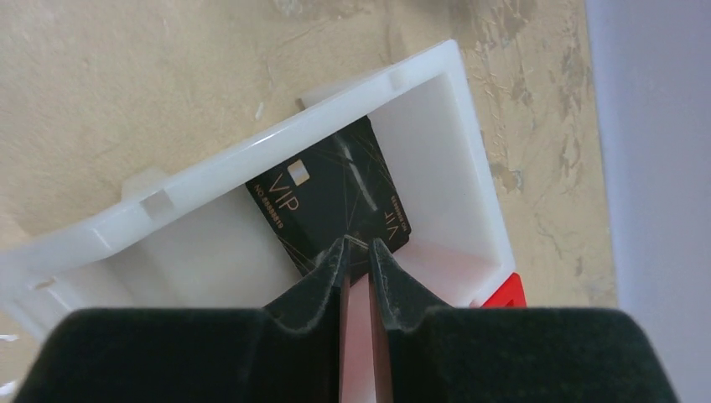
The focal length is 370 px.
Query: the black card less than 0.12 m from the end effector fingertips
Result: yes
